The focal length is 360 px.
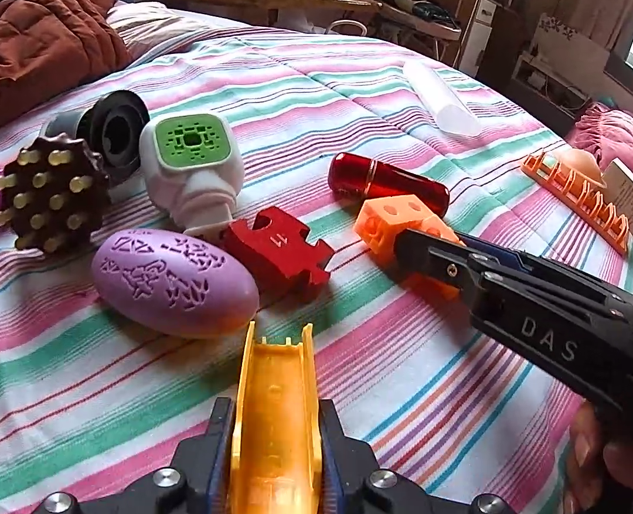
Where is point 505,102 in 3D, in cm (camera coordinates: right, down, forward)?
(30.7, -25.8, 48.6)

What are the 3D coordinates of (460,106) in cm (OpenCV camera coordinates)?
(14.6, -15.5, 32.0)

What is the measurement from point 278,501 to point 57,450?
86 millimetres

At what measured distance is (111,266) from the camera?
13.1 centimetres

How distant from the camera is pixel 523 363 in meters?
0.154

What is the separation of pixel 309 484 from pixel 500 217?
0.225 metres

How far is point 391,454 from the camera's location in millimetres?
117

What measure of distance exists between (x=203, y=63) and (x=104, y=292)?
12.90 inches

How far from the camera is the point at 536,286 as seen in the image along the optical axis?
11.1cm

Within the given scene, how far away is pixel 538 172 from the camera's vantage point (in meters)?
0.314

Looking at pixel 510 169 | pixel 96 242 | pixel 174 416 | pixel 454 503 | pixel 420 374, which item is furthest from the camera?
pixel 510 169

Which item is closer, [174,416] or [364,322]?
[174,416]

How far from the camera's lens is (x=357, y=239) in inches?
7.68

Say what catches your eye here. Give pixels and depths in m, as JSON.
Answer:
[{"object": "black cylinder", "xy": [113, 131], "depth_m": 0.187}, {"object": "purple egg", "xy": [175, 283], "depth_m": 0.126}, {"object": "brown studded brush", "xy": [52, 196], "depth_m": 0.137}, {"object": "red capsule case", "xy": [386, 184], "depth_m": 0.204}, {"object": "red puzzle block", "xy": [281, 251], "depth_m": 0.154}, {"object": "striped bedspread", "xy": [40, 433], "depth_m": 0.094}]

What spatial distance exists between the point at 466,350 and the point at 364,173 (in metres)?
0.111

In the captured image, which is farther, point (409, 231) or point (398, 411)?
point (409, 231)

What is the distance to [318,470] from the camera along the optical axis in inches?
3.29

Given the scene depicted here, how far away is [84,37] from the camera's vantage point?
0.987 feet
